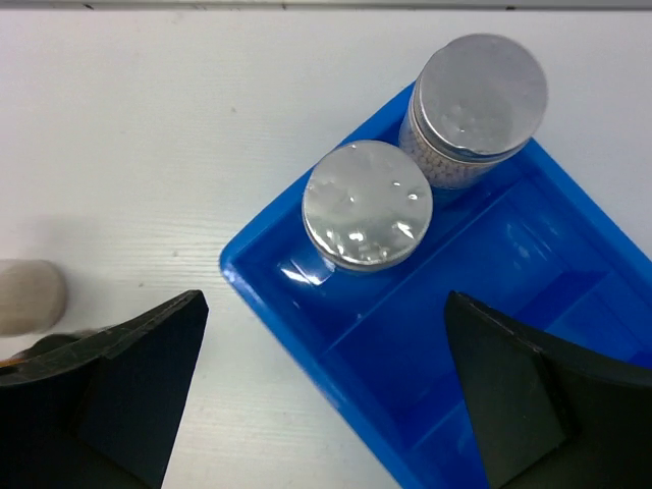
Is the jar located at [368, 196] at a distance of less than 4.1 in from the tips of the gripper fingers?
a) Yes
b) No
a) Yes
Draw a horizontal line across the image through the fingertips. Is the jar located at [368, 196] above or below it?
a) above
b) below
a) above
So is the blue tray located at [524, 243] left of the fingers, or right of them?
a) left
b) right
b) right
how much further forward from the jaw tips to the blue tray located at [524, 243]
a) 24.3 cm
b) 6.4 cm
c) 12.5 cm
c) 12.5 cm
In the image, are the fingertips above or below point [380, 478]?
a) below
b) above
b) above
